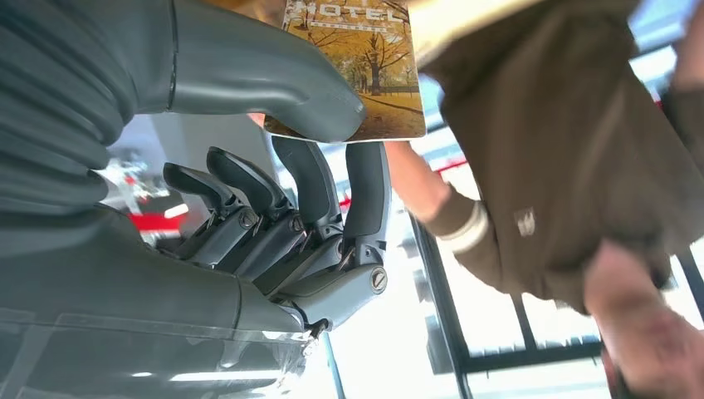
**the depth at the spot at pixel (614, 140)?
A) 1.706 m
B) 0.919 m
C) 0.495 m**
C) 0.495 m

